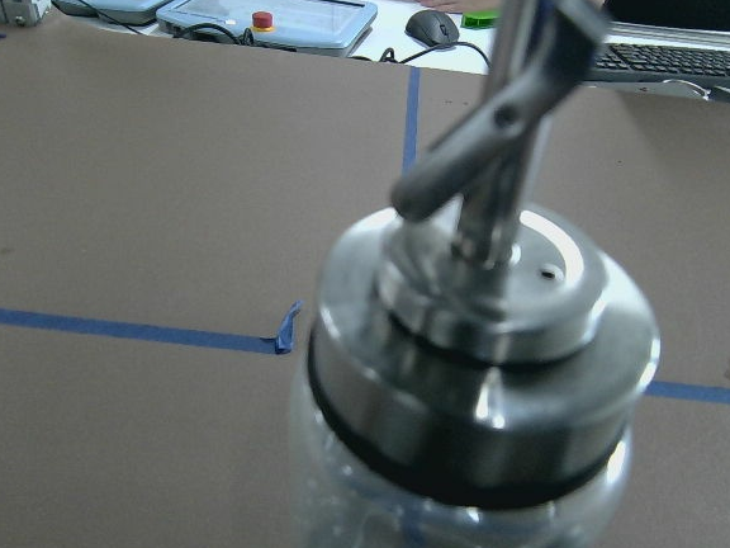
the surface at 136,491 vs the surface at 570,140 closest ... The surface at 136,491
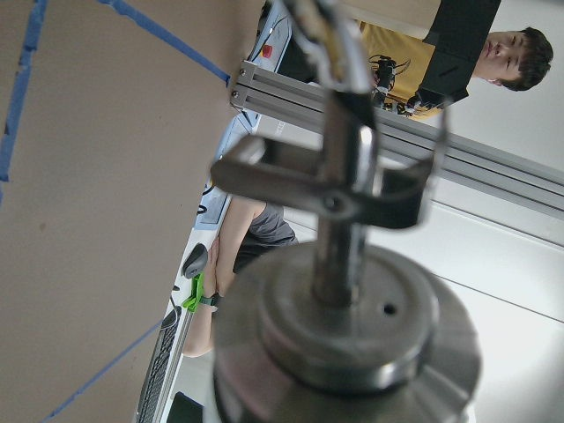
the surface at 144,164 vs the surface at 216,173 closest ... The surface at 216,173
